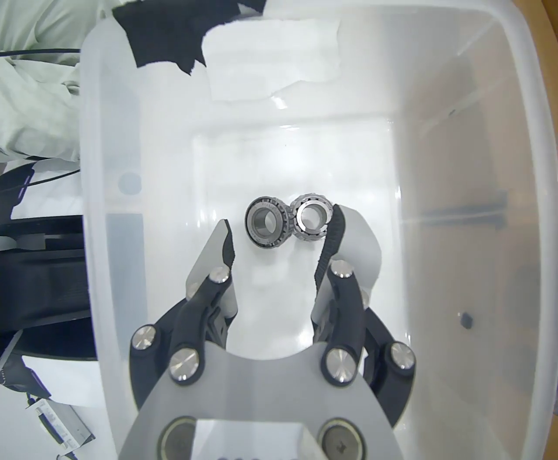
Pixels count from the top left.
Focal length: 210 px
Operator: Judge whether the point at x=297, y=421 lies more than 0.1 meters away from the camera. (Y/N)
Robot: N
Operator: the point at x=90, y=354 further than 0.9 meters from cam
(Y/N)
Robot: N
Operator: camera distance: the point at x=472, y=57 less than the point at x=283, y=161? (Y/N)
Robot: Y
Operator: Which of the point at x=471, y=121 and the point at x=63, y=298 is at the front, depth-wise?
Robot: the point at x=471, y=121
